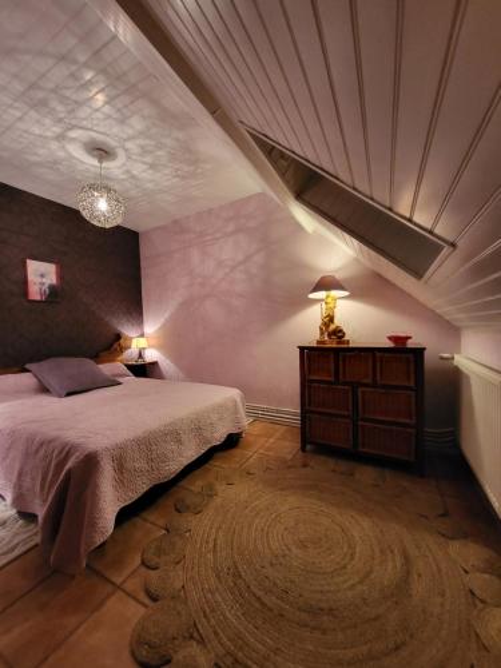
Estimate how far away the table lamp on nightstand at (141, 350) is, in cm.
356.8
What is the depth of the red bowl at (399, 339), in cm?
198.6
